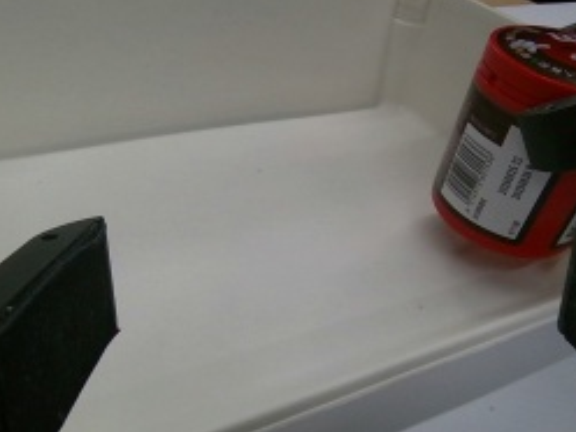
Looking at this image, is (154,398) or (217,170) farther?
(217,170)

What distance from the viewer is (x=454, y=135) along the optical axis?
0.210 metres

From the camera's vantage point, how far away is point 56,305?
0.077m

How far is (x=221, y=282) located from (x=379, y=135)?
0.153 m

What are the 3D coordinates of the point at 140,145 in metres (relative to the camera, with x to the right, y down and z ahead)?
(-0.082, -0.039, 0.280)

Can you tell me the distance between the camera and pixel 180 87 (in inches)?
11.03

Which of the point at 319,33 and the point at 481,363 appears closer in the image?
the point at 481,363

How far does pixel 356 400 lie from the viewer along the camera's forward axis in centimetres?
14.9

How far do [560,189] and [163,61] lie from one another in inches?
7.87

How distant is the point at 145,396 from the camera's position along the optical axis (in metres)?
0.166

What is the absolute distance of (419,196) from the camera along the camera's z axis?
0.267 metres

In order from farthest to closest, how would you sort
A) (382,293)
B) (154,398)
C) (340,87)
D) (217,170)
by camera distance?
1. (340,87)
2. (217,170)
3. (382,293)
4. (154,398)

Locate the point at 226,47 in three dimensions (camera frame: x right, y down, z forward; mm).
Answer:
(-34, -93, 281)

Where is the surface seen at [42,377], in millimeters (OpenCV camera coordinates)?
(-36, 24, 73)

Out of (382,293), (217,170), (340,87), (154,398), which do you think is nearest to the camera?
(154,398)

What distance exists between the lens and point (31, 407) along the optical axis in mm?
70

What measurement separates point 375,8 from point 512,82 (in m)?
0.154

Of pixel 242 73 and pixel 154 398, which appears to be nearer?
pixel 154 398

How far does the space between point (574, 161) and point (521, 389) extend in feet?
0.280

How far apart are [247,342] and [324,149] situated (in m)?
0.141

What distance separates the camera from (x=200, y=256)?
0.219 m

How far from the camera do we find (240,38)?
281 millimetres
